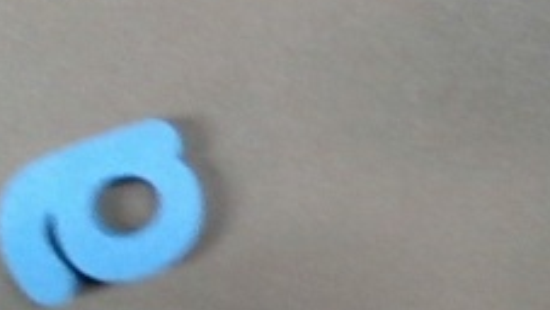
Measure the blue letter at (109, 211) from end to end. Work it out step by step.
Actual size ≈ 3.3 cm
Edges: (1, 252), (194, 179)
Apparent size = √((194 − 1)² + (252 − 179)²) = 206 px
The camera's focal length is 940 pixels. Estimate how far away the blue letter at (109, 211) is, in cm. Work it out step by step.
Depth = focal length × actual size ÷ apparent size = 940 × 3.3 ÷ 206 = 15.1 cm
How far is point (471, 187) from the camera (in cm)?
15.9
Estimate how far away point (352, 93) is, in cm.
15.8
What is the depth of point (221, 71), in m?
0.157
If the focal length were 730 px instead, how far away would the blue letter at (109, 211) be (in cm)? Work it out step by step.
Depth = focal length × actual size ÷ apparent size = 730 × 3.3 ÷ 206 = 11.7 cm
